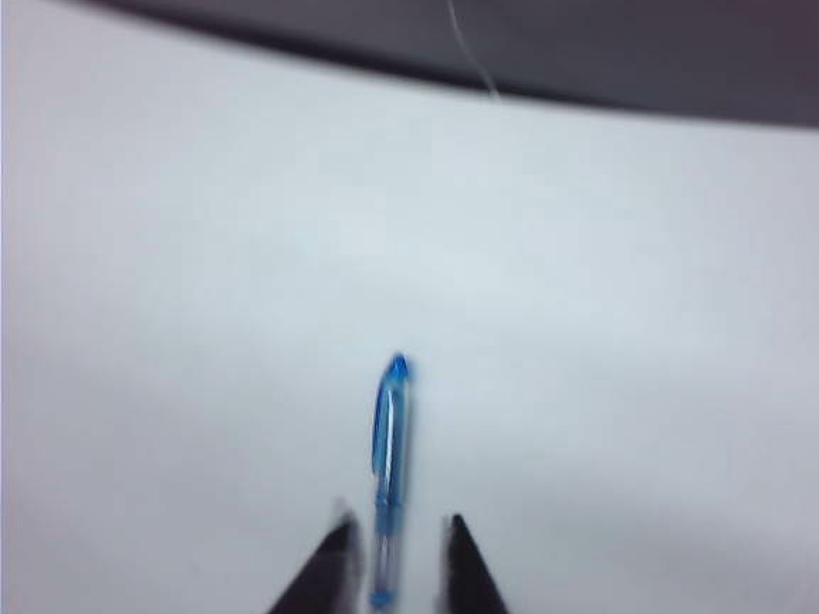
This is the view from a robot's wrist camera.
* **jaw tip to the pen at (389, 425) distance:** 20.8 centimetres
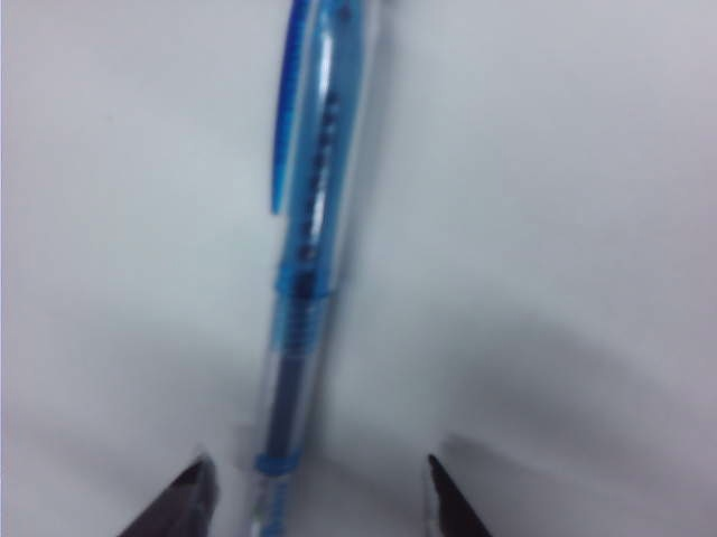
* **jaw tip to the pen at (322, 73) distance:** 7.0 centimetres
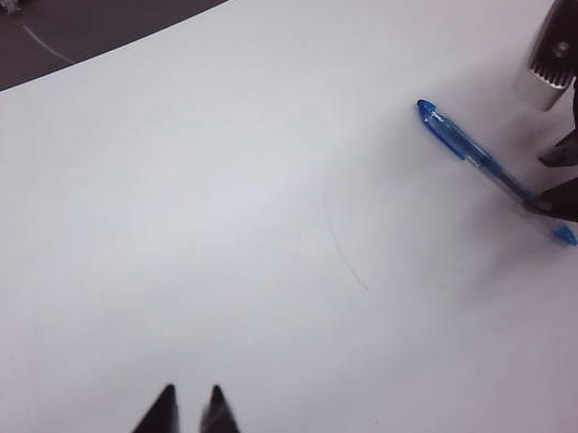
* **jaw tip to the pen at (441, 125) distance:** 32.8 centimetres
